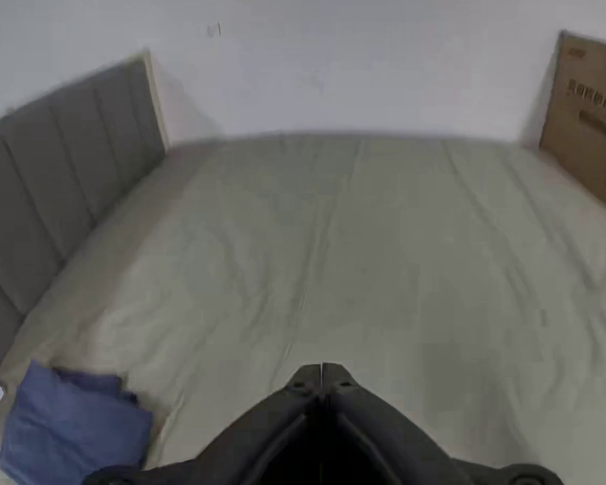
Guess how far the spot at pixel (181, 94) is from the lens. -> 959 mm
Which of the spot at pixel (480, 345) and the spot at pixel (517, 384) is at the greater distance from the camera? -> The spot at pixel (480, 345)
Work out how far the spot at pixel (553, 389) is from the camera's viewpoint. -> 275 mm
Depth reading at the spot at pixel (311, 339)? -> 387 mm
